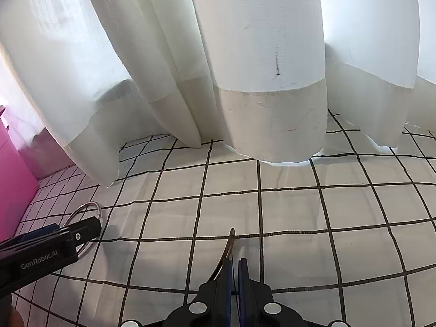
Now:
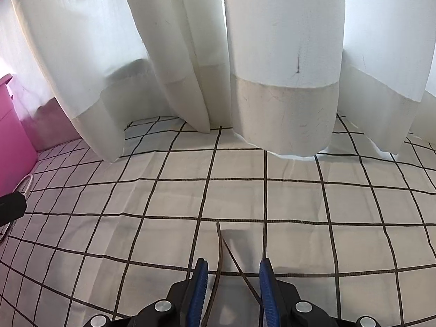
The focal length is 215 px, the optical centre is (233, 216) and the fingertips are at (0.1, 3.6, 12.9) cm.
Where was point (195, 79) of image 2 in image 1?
[180, 94]
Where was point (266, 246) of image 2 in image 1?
[263, 261]
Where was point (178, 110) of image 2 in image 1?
[167, 127]
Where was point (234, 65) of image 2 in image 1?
[214, 76]
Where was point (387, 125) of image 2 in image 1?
[381, 117]
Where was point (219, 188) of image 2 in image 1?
[212, 204]
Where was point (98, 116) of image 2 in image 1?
[89, 142]
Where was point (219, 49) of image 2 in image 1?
[199, 61]
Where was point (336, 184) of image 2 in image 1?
[335, 187]
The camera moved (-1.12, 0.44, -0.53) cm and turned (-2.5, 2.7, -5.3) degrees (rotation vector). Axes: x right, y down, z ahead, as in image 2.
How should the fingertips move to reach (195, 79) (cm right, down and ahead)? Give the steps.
In image 1: (180, 94)
Lens distortion: significant, but it mostly cancels in the depth
Without the rotation = (180, 94) rotated by (2.5, -2.7, 5.3) degrees = (180, 75)
Parallax in x = 180 - 195 = -15 px
Pixels from centre = 180 - 233 = -53 px
Depth = (focal length × move right - pixels from centre × move ahead) / parallax = (215 × (-1.12) - (-53) × (-0.53)) / (-15) = (-240.8 - 28.09) / (-15) = -268.89 / (-15) = 17.9 cm
Right of the camera ≈ -3.7 cm
Down from the camera ≈ -13.6 cm
Offset = (right, down, depth) - fingertips = (-3.7, -13.6, 17.9) - (0.1, 3.6, 12.9) = (-3.8, -17.2, 5.0) cm
Between the fingers? no
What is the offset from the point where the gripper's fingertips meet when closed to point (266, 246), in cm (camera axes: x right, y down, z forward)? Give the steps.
In image 1: (263, 261)
Lens distortion: small
Without the rotation = (263, 261) rotated by (2.5, -2.7, 5.3) degrees = (249, 253)
Parallax in x = 249 - 266 = -17 px
Pixels from centre = 249 - 233 = 16 px
Depth = (focal length × move right - pixels from centre × move ahead) / parallax = (215 × (-1.12) - 16 × (-0.53)) / (-17) = (-240.8 - (-8.48)) / (-17) = -232.32 / (-17) = 13.7 cm
Right of the camera = (x - centre x) × depth / focal length = (266 - 233) × 13.7 / 215 = 2.1 cm
Down from the camera = (y - centre y) × depth / focal length = (246 - 216) × 13.7 / 215 = 1.9 cm
Offset = (right, down, depth) - fingertips = (2.1, 1.9, 13.7) - (0.1, 3.6, 12.9) = (2.0, -1.7, 0.8) cm
Between the fingers? maybe
